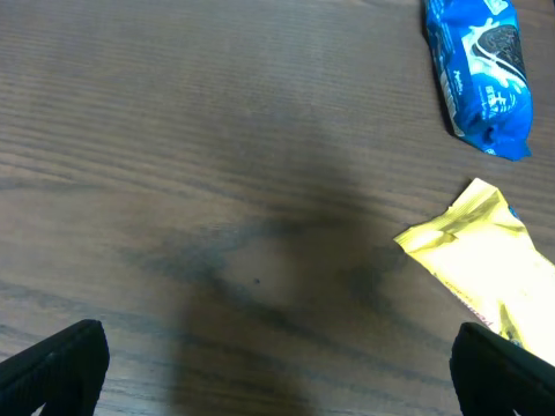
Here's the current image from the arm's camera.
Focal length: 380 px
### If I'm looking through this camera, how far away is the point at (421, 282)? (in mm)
It's roughly 204 millimetres from the lens.

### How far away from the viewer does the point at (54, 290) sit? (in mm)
It's 195 millimetres away.

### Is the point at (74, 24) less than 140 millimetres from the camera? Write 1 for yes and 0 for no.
0

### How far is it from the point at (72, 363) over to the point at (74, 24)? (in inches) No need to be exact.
I get 11 inches.

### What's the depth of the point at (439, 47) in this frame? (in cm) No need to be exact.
It's 25 centimetres away.

